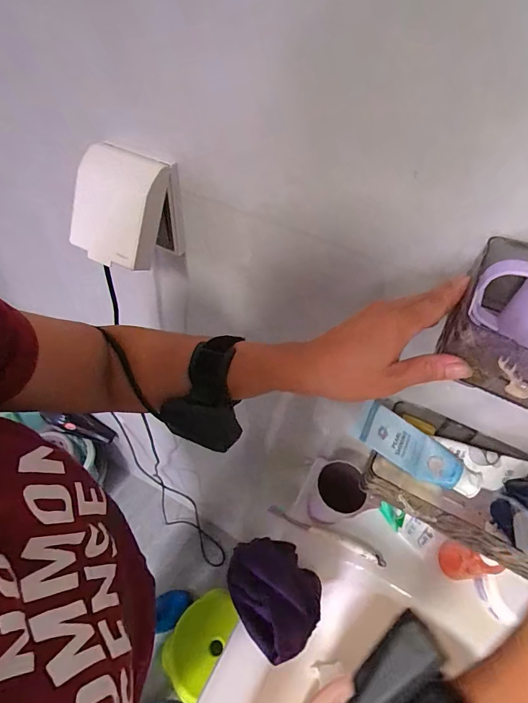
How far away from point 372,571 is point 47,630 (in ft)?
1.553

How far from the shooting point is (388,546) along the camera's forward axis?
596 millimetres

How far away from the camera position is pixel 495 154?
11.45 inches

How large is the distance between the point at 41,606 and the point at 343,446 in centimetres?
47.4

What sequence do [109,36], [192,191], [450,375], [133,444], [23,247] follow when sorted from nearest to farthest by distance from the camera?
[450,375] < [109,36] < [192,191] < [23,247] < [133,444]

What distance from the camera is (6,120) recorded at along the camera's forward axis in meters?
0.517

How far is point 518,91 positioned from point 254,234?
0.274 meters

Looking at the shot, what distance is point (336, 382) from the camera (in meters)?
0.293

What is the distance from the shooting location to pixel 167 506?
1311 mm

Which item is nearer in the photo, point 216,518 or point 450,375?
point 450,375

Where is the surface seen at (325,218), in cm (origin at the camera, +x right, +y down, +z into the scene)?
(6.3, -13.5, 39.3)

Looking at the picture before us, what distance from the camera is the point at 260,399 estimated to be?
3.741 ft

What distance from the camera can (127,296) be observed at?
59.5 cm

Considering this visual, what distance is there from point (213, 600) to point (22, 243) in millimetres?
978

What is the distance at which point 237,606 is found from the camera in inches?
18.95

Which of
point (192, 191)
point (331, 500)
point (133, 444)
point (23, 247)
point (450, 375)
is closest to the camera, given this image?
point (450, 375)

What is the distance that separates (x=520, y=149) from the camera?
28.1 centimetres

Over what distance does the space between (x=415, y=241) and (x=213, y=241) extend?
0.802ft

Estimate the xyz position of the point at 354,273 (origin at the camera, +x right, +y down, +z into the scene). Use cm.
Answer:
(9.4, -8.2, 40.2)

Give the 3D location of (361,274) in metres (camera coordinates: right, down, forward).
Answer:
(0.101, -0.080, 0.399)

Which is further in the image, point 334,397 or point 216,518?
point 216,518

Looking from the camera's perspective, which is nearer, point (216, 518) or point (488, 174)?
point (488, 174)

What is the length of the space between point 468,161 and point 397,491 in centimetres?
33.2
